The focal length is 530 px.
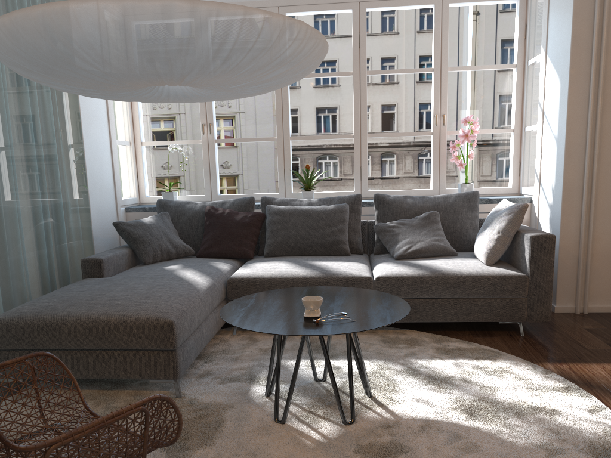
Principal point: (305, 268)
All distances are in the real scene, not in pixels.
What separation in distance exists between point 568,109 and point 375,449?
9.27 feet

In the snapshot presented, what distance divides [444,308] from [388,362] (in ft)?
2.09

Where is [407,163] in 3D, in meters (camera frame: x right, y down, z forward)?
(10.86, -11.21, 56.32)

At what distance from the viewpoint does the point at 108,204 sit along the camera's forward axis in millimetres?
4335

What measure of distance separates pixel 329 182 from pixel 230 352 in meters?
57.2

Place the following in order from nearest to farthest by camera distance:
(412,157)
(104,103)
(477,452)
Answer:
(477,452), (104,103), (412,157)

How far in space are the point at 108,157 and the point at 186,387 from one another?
247cm

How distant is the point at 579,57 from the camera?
354cm

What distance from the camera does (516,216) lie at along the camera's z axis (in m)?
3.39

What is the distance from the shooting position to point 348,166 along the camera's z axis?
58.5 m

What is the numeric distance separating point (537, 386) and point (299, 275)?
1.55 meters

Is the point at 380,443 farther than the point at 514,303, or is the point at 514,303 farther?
the point at 514,303

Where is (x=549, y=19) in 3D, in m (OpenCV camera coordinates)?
(1.80, -1.84, 3.90)

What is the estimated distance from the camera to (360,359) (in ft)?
7.92

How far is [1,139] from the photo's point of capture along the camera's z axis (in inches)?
119

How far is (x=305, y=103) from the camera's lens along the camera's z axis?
193ft

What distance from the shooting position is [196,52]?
1.90 metres

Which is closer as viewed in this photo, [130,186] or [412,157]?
[130,186]

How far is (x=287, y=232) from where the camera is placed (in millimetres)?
4019

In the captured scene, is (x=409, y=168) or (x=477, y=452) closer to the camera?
(x=477, y=452)

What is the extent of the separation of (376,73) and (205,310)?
2.77 meters

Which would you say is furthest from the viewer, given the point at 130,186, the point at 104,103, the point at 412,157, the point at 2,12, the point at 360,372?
the point at 412,157

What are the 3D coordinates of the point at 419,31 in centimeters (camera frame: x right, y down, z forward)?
(1158, -2412, 5374)
